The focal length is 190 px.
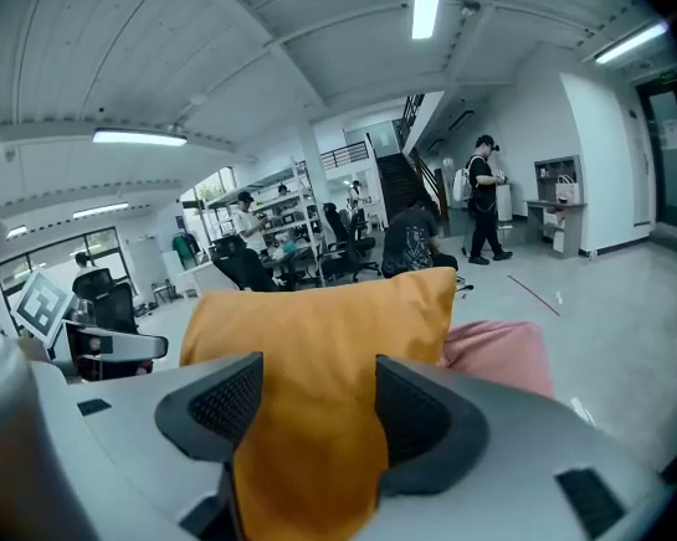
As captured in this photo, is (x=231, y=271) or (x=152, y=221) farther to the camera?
(x=152, y=221)

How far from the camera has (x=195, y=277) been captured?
2.345 m

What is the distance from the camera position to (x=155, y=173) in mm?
2300

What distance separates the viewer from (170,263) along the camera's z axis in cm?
394.3

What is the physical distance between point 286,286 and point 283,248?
785 mm

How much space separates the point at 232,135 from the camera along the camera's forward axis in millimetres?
2452

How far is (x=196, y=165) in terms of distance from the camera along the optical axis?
2.775 meters

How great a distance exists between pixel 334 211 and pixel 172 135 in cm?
240.9

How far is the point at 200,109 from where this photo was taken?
151.0cm

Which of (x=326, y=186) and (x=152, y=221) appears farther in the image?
(x=152, y=221)

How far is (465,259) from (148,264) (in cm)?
663.7

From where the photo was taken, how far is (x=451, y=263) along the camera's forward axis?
1646mm

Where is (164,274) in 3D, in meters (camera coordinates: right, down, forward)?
(-4.549, 0.164, 3.736)

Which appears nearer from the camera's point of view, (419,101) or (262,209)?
(262,209)

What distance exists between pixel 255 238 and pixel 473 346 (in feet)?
8.450

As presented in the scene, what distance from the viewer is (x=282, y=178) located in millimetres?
2706

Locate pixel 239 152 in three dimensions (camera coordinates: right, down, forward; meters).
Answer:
(-1.787, -2.194, 2.780)
